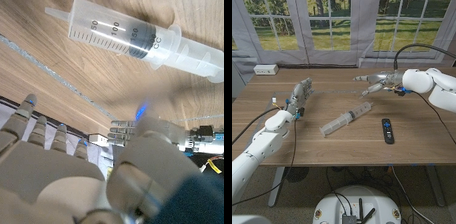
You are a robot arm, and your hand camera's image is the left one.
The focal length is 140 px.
the syringe located at column 147, row 43 depth (from camera) - 22 cm
camera depth of the spot at pixel column 84, row 108 - 52 cm
the spot at pixel column 27, row 84 vs the spot at pixel column 128, row 29 nearer camera - the spot at pixel column 128, row 29
the spot at pixel column 174, row 38 z distance from camera - 24 cm
relative depth the spot at pixel column 14, row 104 wrt the spot at pixel column 99, row 30 - 27 cm
